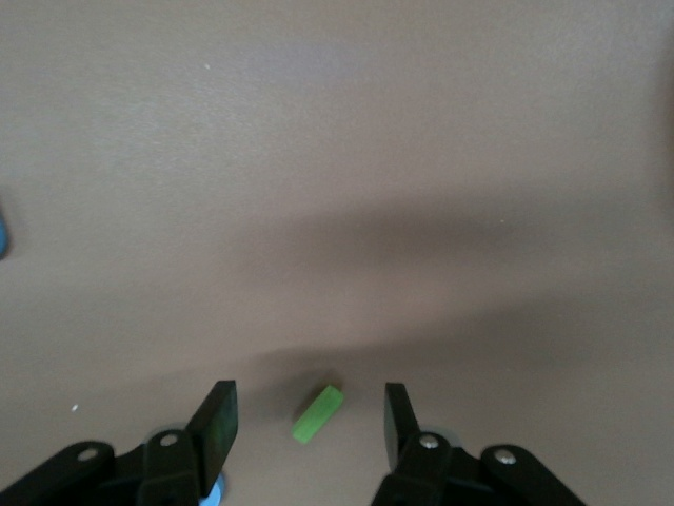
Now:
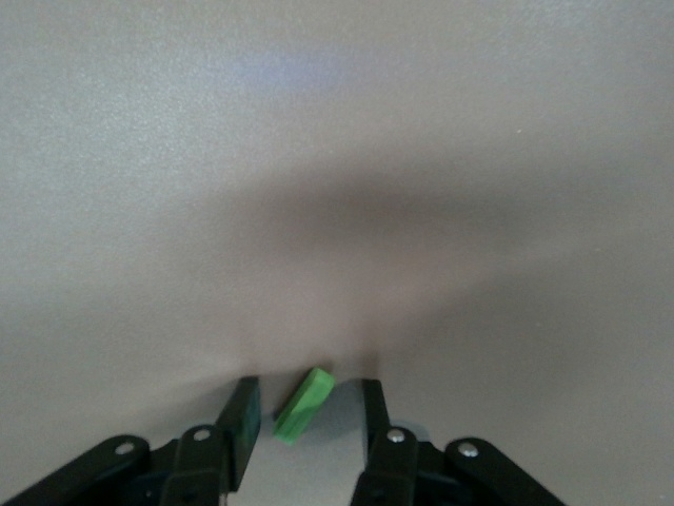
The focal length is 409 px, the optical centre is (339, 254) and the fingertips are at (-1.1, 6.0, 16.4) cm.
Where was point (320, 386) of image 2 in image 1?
[333, 393]
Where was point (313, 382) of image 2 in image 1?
[326, 389]
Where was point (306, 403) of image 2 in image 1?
[322, 406]
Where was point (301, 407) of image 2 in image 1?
[318, 410]
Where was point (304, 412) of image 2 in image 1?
[320, 415]
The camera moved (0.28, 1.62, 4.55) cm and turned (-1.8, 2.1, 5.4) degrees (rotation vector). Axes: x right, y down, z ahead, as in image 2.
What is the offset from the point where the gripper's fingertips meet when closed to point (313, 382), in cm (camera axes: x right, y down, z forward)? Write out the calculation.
Same point in image 1: (326, 389)
Lens distortion: small, but the shift is too small to rely on once the turn is undone
Estimated depth ≈ 15.2 cm
Right of the camera = (x - centre x) · depth / focal length = (313 - 339) · 15.2 / 409 = -1.0 cm
Down from the camera = (y - centre y) · depth / focal length = (382 - 254) · 15.2 / 409 = 4.8 cm
Offset = (right, down, depth) - fingertips = (-1.0, 4.8, 15.2) - (-1.1, 6.0, 16.4) = (0.1, -1.2, -1.2) cm
Would the fingertips close on that exact spot? maybe
